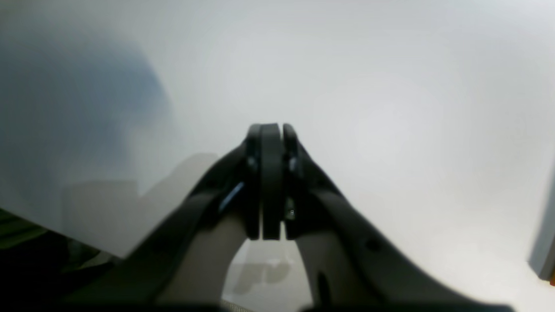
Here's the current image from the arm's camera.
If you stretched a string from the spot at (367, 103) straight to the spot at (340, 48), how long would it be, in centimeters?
4.4 centimeters
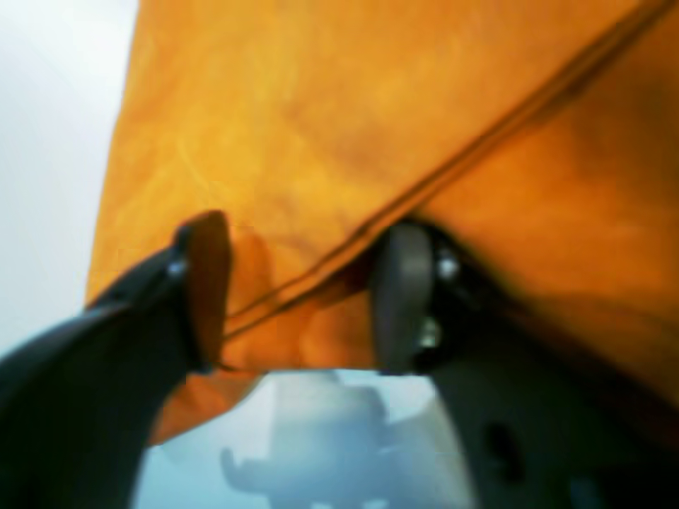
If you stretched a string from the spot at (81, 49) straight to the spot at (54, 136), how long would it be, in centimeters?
4.9 centimeters
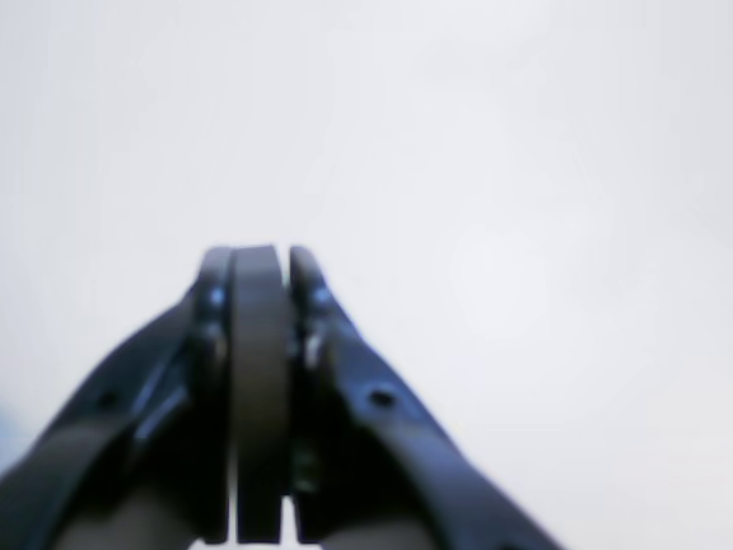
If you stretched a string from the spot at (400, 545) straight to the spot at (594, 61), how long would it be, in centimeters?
23.3 centimeters
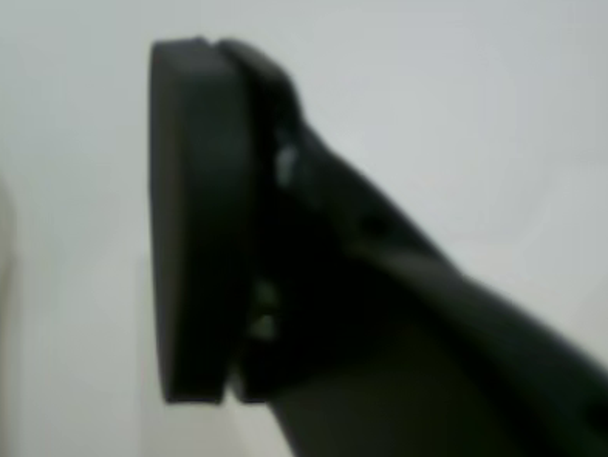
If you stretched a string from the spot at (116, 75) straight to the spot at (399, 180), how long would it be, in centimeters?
6.8 centimeters
